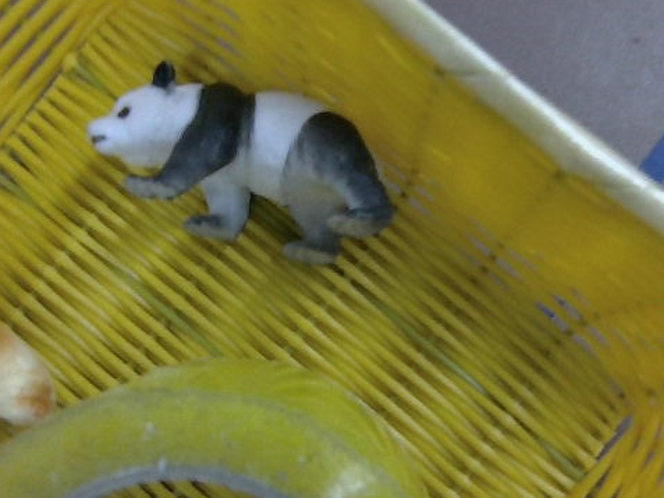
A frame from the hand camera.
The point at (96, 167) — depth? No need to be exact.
0.22 meters
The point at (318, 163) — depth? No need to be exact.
0.18 meters
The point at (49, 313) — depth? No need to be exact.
0.21 meters
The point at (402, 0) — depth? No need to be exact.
0.15 meters
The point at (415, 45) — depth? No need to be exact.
0.16 meters
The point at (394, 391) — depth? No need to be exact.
0.21 meters
